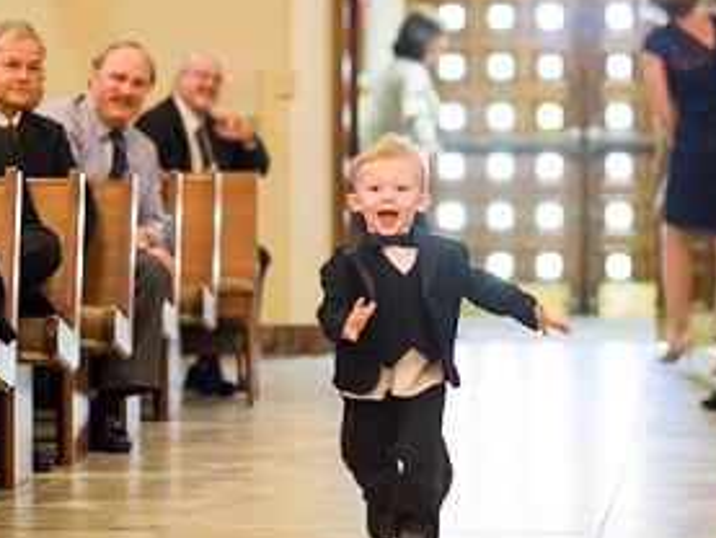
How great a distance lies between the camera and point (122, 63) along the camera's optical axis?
9.88 meters

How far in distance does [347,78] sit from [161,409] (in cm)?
370

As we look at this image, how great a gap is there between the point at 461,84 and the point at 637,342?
4.30 meters

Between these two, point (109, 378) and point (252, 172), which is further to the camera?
point (252, 172)

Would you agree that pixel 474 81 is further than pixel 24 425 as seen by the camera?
Yes

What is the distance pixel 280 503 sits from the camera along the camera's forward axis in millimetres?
7674

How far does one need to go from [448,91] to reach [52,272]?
32.7ft

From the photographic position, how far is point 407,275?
6.23m

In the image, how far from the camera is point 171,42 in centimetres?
1343

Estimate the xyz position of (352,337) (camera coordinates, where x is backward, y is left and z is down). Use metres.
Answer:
(-6.17, 0.01, 0.15)

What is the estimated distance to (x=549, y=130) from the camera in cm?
1800

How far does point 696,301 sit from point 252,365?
3.43m

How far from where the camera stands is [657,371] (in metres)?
12.3

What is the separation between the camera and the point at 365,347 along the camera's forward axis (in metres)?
6.24

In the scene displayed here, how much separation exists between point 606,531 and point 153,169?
3.63 metres

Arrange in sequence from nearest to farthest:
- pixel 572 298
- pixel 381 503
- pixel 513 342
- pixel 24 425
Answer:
pixel 381 503 < pixel 24 425 < pixel 513 342 < pixel 572 298

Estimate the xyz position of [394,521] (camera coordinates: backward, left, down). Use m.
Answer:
(-6.33, -0.08, 0.58)

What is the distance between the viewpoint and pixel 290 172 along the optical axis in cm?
1353

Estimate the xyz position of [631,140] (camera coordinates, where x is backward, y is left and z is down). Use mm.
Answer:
(-17653, -1753, -818)

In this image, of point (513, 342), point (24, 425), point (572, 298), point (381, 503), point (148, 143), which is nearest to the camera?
point (381, 503)

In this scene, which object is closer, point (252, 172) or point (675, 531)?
point (675, 531)

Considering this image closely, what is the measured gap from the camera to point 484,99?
18126 millimetres

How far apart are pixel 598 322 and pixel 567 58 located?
2297 millimetres
